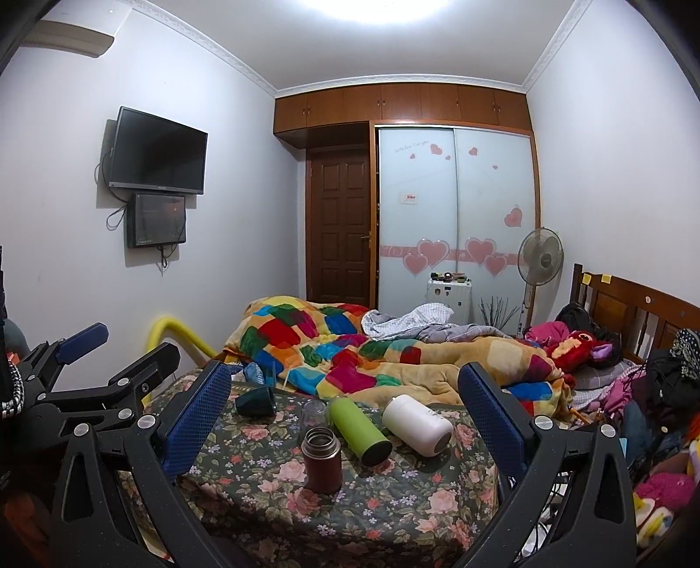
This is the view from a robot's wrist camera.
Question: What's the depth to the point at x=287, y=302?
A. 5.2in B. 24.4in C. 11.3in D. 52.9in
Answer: D

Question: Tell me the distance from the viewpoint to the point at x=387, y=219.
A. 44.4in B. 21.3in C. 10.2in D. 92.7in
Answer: D

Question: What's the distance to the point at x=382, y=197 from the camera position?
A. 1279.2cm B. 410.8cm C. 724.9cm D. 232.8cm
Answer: D

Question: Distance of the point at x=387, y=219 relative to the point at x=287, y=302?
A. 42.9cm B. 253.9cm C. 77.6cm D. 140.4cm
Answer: D

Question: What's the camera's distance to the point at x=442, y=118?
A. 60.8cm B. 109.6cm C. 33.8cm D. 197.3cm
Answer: D

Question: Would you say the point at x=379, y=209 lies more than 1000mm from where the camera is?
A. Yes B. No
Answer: A

